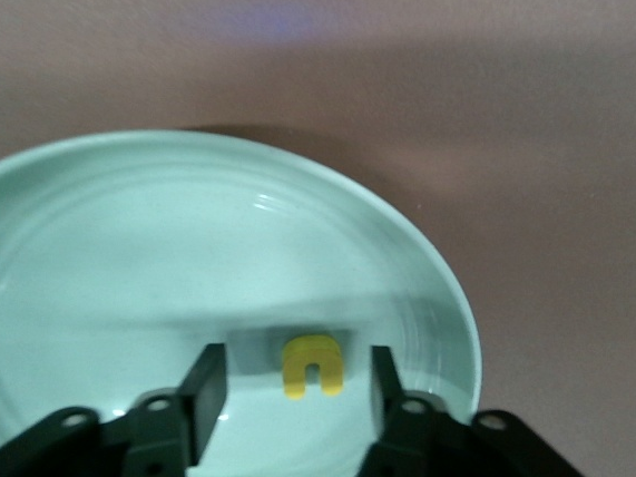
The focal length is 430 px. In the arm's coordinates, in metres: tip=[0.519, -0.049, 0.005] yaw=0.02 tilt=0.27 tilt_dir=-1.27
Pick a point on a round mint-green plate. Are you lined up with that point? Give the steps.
Round mint-green plate: pixel (129, 249)
Where the gripper would land: (300, 368)
Error right in the picture ~ -0.055 m
Error up in the picture ~ 0.052 m
Picture right, in the arm's axes = (cos(yaw), sin(yaw)) = (cos(0.02), sin(0.02)) = (1.000, 0.020)
Picture up, in the arm's axes = (-sin(yaw), cos(yaw)) = (-0.020, 1.000)
Move = error right * picture right + error up * picture up = -0.055 * (1.000, 0.020) + 0.052 * (-0.020, 1.000) = (-0.056, 0.051) m
Goal = tip + move = (0.519, -0.049) + (-0.056, 0.051) = (0.463, 0.002) m
Length of the move = sqrt((-0.056)**2 + 0.051**2) = 0.076 m
Lined up (within 0.02 m)? 0.076 >= 0.02, so no
